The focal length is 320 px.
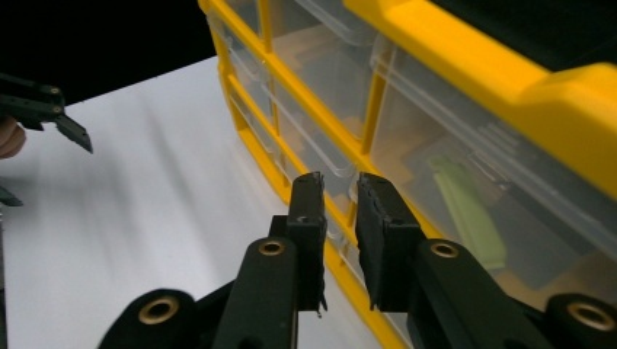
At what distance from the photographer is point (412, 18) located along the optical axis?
4.11 inches

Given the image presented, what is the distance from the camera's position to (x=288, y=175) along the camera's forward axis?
34.2 cm

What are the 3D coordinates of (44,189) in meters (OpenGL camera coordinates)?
(-0.366, -0.022, -0.436)

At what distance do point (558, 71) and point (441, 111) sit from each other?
0.033 metres

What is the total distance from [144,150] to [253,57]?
295 millimetres

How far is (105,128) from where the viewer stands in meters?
0.500

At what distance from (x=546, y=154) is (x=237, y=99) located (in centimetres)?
35.0

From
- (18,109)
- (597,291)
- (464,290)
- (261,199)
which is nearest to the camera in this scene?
(464,290)

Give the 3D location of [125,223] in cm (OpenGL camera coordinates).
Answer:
(-23.6, -6.4, -40.7)

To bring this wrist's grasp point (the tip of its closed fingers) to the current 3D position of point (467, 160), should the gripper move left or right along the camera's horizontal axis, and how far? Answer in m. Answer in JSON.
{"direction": "right", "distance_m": 0.053}

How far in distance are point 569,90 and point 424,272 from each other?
5.4 cm

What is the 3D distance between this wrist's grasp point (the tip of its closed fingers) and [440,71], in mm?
52

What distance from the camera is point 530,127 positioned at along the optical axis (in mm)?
81

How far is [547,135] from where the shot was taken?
7.8 centimetres

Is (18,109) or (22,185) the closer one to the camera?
(18,109)

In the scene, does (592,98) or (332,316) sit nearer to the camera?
(592,98)

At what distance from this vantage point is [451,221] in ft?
0.487

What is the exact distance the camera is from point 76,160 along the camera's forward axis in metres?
0.465

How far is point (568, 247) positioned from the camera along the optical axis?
10.1cm

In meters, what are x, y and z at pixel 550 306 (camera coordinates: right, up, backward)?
(0.043, -0.024, -0.056)

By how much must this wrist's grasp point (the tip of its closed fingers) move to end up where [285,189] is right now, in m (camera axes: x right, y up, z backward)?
(-0.037, -0.013, -0.289)

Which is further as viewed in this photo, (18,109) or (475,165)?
(18,109)

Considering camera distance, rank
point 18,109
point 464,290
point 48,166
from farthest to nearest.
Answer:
point 48,166, point 18,109, point 464,290

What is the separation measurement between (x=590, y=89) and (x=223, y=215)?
0.389 meters

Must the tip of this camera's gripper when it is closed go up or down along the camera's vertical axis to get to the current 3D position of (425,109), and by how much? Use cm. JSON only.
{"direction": "up", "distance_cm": 3.0}

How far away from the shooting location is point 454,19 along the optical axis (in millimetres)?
102

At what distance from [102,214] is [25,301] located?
0.118 metres
